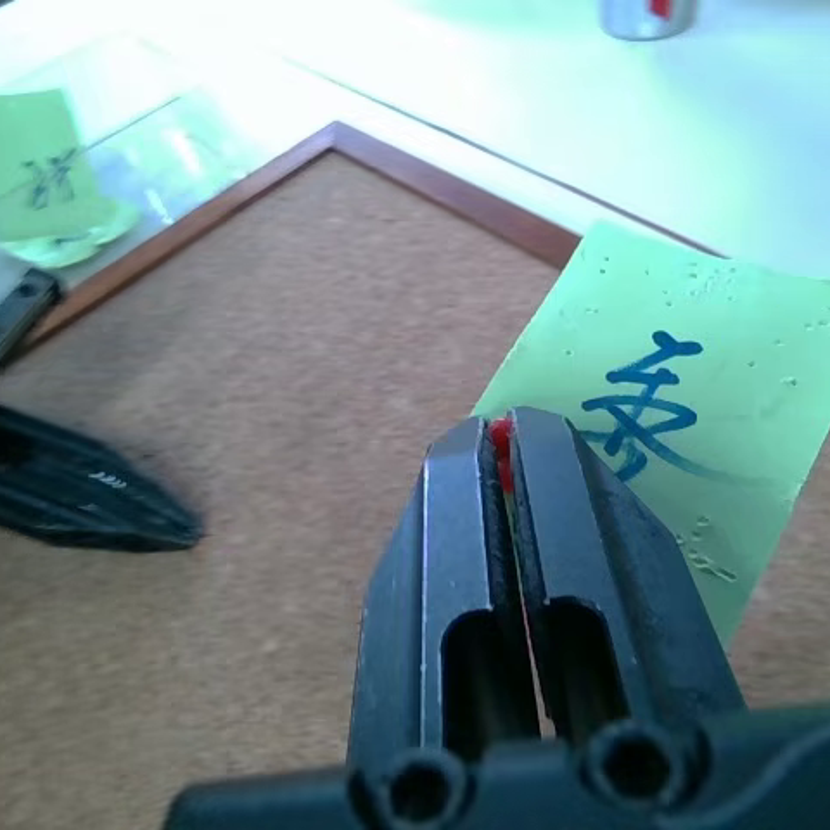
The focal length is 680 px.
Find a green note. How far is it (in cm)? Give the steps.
Location: (702, 370)
Edges: (521, 336), (809, 467)
Size in the image = sqrt((809 - 521)**2 + (467 - 336)**2) = 316 px
Actual size ~ 5.2 cm
Distance = focal length * actual size / size in the image = 680 * 5.2 / 316 = 11.2 cm
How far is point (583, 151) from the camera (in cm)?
33.0
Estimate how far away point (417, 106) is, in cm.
37.3
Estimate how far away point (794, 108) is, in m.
0.336
